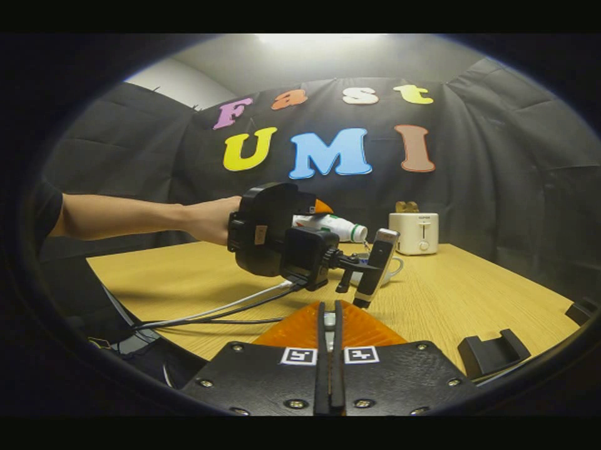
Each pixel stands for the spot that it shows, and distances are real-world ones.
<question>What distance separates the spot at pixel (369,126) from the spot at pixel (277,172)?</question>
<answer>About 52.8 cm, straight-line.</answer>
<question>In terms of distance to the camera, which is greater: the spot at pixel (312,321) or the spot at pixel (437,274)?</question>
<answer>That would be the spot at pixel (437,274).</answer>
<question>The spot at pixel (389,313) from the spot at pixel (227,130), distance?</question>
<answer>Straight line: 127.2 cm.</answer>
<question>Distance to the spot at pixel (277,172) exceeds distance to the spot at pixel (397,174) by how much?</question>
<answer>I'd say 15.9 cm.</answer>
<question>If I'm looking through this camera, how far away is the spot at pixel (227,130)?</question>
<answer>That's 97.8 cm.</answer>
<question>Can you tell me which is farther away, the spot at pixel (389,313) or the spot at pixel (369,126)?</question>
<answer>I'd go with the spot at pixel (369,126).</answer>
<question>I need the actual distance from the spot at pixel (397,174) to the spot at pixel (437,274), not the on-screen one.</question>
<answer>Approximately 56.6 cm.</answer>
